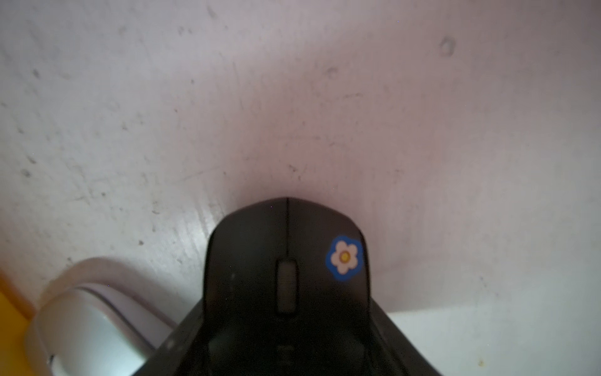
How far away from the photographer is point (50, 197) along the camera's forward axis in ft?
0.26

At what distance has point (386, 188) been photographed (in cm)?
7.9

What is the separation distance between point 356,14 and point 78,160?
4.05 inches

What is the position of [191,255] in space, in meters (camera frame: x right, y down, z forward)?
(-0.042, 0.026, 0.088)

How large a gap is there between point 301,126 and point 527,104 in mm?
74

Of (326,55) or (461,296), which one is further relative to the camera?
(461,296)

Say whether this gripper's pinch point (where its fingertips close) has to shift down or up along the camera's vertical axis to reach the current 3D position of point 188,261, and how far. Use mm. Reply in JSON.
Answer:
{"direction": "up", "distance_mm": 22}

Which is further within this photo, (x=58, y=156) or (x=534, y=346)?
(x=534, y=346)

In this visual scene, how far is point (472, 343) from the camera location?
10.7cm

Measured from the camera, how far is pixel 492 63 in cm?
6.5

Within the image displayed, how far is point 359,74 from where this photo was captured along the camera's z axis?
0.07m

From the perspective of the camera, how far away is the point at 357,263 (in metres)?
0.07

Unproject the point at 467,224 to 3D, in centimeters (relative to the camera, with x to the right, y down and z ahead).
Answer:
(7.0, 1.4, 8.4)

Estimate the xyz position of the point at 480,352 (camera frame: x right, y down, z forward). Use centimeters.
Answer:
(9.8, 8.0, 10.9)

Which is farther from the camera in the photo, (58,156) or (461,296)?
(461,296)

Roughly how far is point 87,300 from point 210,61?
92mm

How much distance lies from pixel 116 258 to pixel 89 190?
0.03 meters

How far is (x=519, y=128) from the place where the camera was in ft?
0.23

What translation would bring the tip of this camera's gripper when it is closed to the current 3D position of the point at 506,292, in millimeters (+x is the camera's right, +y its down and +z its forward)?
(97, -6, 0)

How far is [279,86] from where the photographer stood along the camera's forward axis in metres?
0.07

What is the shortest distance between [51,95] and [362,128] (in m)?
0.10

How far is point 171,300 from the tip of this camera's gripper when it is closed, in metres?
0.06

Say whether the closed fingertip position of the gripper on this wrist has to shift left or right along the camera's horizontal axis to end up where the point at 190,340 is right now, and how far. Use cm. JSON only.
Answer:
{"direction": "left", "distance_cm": 3.3}

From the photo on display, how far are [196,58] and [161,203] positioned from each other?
0.164 feet

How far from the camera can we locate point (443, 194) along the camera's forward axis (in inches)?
3.13
